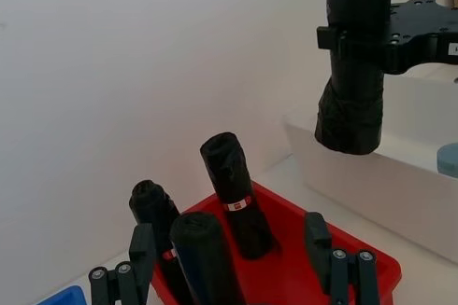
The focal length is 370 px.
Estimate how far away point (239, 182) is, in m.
0.404
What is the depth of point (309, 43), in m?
0.643
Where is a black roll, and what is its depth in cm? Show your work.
Location: (198, 238)
Opposite edges: (183, 270), (230, 253)
Span in the image = √((230 − 183)² + (270 − 253)²) = 50 px
True span ≈ 3.9 cm
Distance from the camera = focal length × true span ÷ span in the image = 370 × 3.9 ÷ 50 = 28.9 cm
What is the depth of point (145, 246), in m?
0.163
